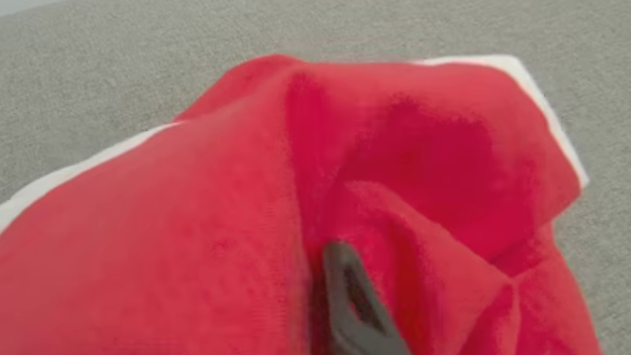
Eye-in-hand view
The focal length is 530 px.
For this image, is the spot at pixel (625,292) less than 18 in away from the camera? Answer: yes
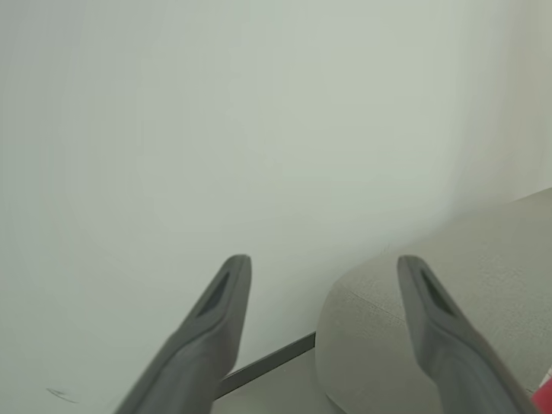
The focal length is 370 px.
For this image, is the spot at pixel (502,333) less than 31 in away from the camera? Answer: yes
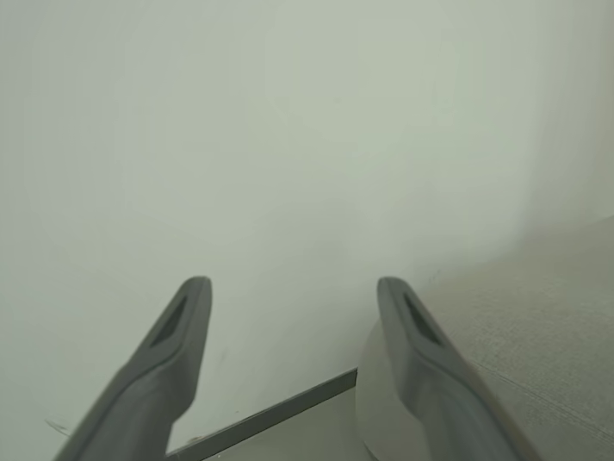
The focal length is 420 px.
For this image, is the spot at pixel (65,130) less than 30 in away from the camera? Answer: yes
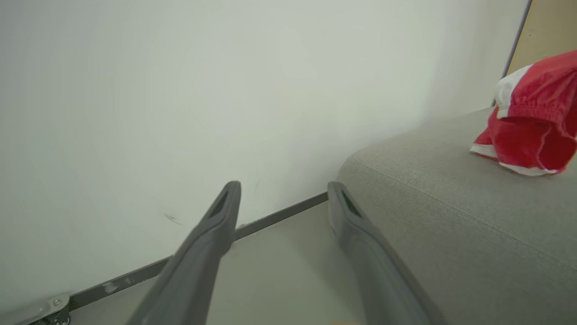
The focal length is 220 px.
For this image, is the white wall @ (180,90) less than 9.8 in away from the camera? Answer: no
